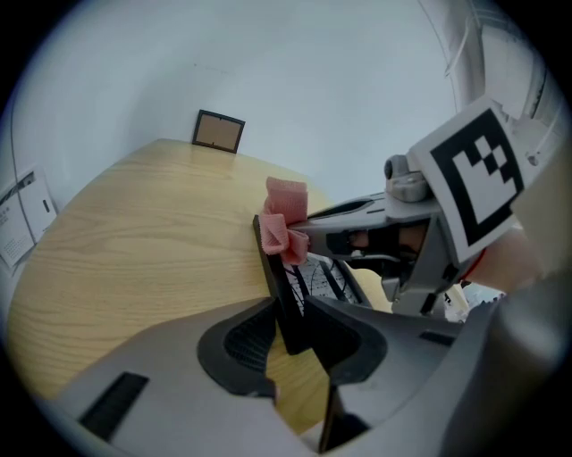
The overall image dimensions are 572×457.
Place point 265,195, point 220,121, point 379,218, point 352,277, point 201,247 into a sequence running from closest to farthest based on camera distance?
point 379,218 < point 201,247 < point 352,277 < point 265,195 < point 220,121

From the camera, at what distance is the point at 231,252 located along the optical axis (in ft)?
0.425

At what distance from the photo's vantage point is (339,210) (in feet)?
0.469

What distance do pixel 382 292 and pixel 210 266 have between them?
247 millimetres

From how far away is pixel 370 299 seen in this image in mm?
160

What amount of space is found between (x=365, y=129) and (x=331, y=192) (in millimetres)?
359

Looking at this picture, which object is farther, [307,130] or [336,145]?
[336,145]

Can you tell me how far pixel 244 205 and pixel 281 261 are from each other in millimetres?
114

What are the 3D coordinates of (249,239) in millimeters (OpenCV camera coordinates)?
(-43, 13, 154)

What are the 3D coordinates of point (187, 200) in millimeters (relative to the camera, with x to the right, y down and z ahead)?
(-133, -38, 154)

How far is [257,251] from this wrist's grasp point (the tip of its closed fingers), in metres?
0.061

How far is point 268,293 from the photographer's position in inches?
4.47

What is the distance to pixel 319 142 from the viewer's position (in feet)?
1.601

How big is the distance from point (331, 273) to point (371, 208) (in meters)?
0.092

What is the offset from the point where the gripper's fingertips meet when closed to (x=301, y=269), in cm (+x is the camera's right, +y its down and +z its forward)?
(0.8, -1.0, 3.0)

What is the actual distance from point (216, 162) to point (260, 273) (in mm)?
296

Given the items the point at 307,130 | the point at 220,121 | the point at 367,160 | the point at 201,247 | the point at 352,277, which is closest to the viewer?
the point at 201,247

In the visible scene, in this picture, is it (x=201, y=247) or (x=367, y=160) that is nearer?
(x=201, y=247)

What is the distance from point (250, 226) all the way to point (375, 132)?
0.767 meters

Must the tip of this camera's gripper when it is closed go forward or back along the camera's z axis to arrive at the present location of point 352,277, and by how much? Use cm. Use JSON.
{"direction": "forward", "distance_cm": 4.6}

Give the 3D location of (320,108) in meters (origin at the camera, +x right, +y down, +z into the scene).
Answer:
(0.124, -0.444, 0.390)

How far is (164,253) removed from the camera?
9.4 cm

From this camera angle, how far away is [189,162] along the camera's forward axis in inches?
9.16

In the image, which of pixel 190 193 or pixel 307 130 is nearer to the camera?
pixel 190 193

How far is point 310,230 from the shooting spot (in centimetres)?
11.1

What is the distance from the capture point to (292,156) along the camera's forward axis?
0.500m

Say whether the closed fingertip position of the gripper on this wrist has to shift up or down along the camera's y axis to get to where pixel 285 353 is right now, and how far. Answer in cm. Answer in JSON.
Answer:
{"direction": "down", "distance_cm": 3.8}
